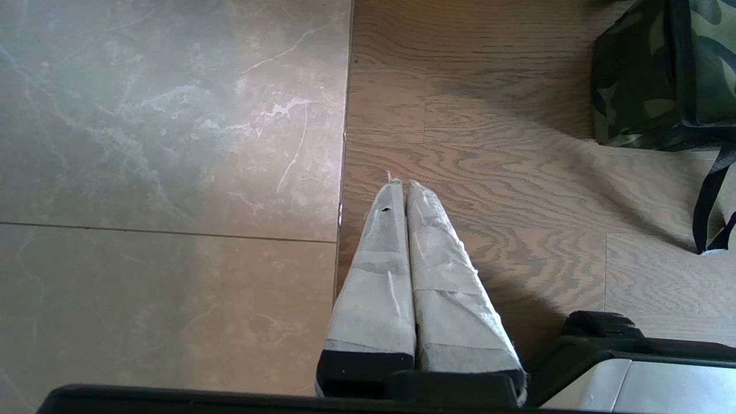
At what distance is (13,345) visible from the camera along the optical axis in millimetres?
594

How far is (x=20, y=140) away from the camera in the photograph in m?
0.60

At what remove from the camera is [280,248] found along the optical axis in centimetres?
59.2

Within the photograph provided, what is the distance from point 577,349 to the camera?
1.233 feet

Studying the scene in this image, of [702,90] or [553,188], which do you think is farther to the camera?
[553,188]

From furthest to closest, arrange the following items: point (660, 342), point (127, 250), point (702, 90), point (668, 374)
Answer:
1. point (127, 250)
2. point (702, 90)
3. point (660, 342)
4. point (668, 374)

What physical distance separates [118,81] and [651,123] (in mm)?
805

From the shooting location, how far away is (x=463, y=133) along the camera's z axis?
24.06 inches

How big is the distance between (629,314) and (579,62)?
0.42 meters

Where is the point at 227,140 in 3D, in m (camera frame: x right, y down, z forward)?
(-0.235, -0.116, 0.602)

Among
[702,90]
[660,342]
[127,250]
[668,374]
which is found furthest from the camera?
[127,250]

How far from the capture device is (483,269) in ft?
1.97

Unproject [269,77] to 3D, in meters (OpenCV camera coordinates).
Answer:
(-0.170, -0.222, 0.611)

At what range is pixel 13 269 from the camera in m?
0.60

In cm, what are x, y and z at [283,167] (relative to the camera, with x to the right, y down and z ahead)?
(-14.3, -7.2, 60.1)

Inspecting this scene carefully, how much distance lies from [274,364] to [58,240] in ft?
1.33

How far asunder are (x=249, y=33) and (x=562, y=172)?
1.870ft

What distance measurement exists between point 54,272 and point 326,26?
602 mm

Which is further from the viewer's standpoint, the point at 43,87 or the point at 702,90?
the point at 43,87

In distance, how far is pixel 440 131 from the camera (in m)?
0.61

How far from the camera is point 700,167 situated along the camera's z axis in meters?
0.61

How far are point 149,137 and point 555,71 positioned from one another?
0.68 m

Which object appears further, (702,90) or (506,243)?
(506,243)
